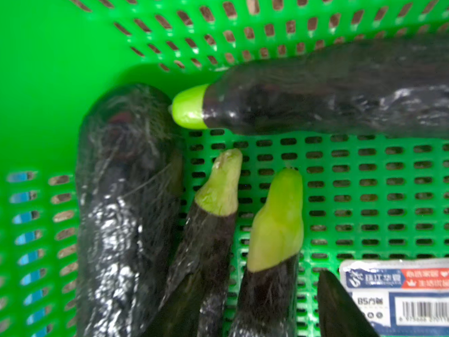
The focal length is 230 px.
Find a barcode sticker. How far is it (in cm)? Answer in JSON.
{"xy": [416, 310], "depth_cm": 11.9}
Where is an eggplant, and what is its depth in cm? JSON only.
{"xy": [264, 326], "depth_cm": 6.6}
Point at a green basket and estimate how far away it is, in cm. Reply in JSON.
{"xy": [100, 16], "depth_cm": 8.4}
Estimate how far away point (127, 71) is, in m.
0.108
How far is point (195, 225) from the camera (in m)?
0.117
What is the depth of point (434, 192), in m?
0.117
